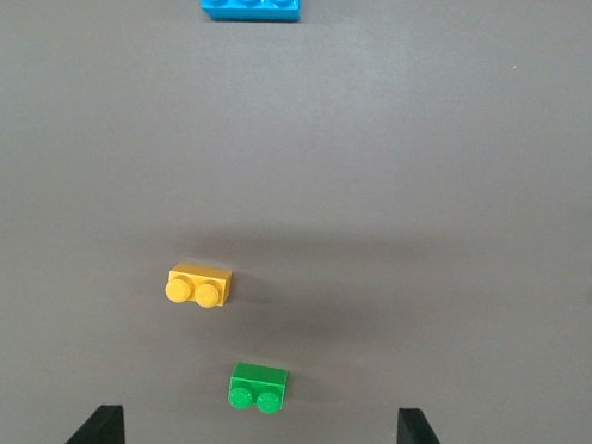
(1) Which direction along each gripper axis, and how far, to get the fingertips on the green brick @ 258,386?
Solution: Left 29 mm; down 131 mm; forward 347 mm.
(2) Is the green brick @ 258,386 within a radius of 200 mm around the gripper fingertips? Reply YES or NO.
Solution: NO.
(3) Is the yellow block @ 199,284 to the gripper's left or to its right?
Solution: Left.
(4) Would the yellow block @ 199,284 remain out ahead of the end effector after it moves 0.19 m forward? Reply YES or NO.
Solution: YES.
